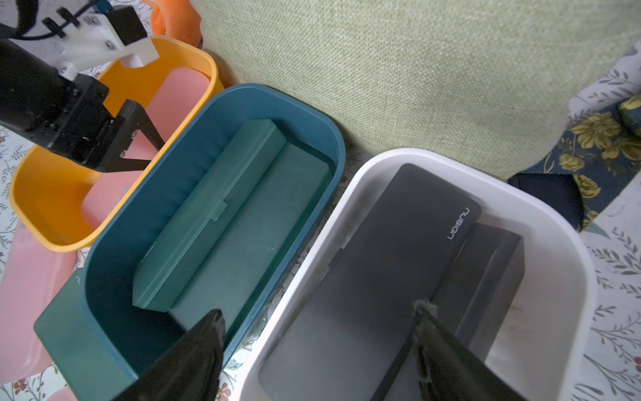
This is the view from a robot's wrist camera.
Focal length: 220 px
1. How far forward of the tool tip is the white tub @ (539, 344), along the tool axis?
~3.3 centimetres.
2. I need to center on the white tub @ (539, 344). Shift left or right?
Right.
